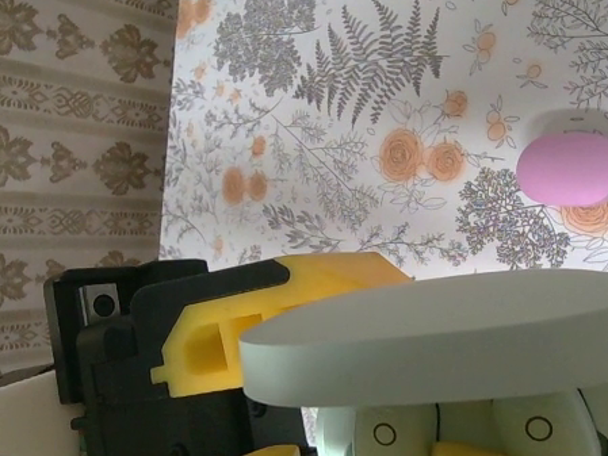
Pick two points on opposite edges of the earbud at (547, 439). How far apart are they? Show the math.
Physical size ~ 1.5 cm
Edge pixels: (501, 445), (596, 433)
Apparent size = sqrt((596 - 501)**2 + (445 - 433)**2) = 96 px
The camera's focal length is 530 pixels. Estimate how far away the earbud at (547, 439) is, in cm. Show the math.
Depth = focal length * physical size / apparent size = 530 * 1.5 / 96 = 8.3 cm
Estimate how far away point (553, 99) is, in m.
0.323
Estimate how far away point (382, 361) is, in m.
0.059
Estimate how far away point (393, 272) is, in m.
0.114
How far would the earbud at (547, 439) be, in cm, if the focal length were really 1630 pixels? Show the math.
Depth = focal length * physical size / apparent size = 1630 * 1.5 / 96 = 25.5 cm
